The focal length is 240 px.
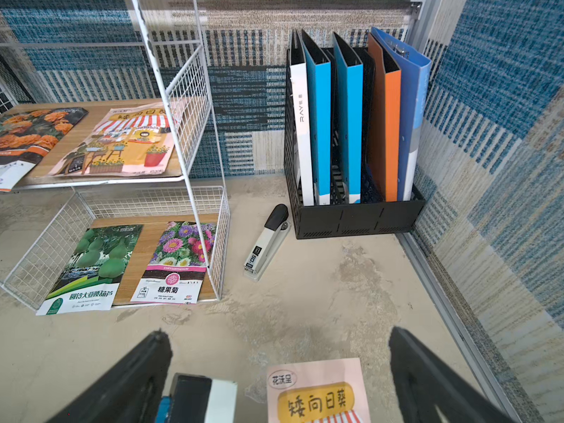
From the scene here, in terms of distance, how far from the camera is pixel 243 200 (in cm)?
59.9

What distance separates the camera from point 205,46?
48.7 cm

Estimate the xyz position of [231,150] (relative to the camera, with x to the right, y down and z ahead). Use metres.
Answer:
(-0.138, -0.155, 0.644)

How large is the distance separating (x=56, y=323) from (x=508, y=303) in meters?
0.708

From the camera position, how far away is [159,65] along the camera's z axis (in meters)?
0.499

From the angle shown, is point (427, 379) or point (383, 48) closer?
point (427, 379)

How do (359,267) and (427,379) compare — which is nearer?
(427,379)

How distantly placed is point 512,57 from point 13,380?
0.814 metres

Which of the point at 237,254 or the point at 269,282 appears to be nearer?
the point at 269,282

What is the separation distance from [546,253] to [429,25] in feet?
1.451

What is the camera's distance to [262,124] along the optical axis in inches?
24.10

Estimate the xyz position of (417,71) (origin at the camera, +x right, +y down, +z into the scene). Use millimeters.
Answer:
(186, -178, 327)

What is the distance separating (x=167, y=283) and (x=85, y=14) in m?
0.487

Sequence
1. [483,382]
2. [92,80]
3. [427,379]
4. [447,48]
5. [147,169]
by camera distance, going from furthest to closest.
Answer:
1. [92,80]
2. [447,48]
3. [483,382]
4. [147,169]
5. [427,379]

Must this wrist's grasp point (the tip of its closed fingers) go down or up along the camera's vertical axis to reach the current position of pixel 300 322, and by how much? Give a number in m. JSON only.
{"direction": "down", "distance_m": 0.124}

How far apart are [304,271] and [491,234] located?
0.308 metres

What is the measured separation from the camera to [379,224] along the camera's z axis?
523 millimetres

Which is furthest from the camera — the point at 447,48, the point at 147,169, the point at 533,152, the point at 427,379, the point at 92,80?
the point at 92,80

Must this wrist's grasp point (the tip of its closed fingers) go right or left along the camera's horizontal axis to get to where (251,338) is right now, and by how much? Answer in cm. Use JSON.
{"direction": "left", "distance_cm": 4.9}

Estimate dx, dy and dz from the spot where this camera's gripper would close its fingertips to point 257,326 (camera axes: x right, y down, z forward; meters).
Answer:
(-0.041, 0.128, 0.299)

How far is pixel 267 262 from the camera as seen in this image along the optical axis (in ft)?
1.543

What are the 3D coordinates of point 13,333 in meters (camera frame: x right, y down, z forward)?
(-0.428, 0.182, 0.372)

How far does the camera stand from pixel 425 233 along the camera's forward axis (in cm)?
52.6

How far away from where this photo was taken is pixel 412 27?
1.670ft

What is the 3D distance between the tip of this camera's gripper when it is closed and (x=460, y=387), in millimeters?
58

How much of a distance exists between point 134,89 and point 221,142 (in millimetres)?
216

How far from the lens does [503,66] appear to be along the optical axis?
1.125ft
